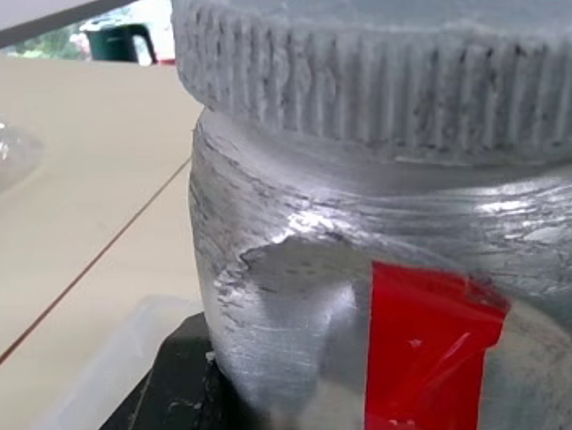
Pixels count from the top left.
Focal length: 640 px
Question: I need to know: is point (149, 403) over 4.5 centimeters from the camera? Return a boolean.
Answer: True

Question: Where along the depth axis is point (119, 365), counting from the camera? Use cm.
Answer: 27.5 centimeters.

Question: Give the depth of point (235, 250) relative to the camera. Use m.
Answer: Depth: 0.063 meters.

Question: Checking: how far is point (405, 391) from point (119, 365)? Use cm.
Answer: Roughly 23.7 centimeters in a straight line.

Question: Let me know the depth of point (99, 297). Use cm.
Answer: Its depth is about 33.5 centimeters.

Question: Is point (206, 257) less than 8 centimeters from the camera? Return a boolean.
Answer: True

